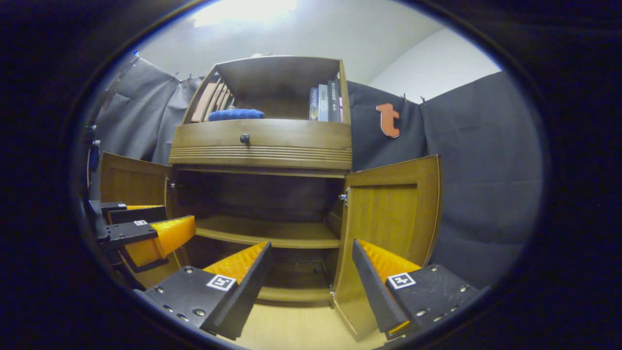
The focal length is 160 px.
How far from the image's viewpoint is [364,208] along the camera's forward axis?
0.29 metres

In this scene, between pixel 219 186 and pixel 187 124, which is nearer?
pixel 187 124

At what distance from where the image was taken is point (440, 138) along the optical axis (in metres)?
0.72

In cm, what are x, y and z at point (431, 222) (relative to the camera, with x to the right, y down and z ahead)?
(13.5, 5.6, 13.0)

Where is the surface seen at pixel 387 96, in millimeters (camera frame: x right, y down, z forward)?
(565, -693, 912)

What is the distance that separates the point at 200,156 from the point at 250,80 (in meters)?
0.55

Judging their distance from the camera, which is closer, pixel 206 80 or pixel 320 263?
pixel 206 80

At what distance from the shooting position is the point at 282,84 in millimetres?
643

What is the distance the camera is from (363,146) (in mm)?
842

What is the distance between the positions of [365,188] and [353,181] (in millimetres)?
55

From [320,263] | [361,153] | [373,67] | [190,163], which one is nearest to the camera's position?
[190,163]

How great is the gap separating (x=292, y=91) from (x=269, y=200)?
0.64 metres

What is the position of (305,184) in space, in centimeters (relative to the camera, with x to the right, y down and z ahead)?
(-2.9, 2.9, 68.8)

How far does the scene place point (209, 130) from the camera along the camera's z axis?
0.36 metres

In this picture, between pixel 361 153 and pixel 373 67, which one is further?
pixel 373 67

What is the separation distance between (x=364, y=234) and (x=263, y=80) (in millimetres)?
829

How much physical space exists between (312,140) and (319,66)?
49.0 cm

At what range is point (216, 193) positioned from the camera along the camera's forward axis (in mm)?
631

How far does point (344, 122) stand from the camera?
16.92 inches

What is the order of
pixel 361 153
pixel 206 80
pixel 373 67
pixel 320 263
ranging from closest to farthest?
pixel 206 80
pixel 320 263
pixel 361 153
pixel 373 67

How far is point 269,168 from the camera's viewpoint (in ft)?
1.23

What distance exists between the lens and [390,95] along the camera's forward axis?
3.025 ft

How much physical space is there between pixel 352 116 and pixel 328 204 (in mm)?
615
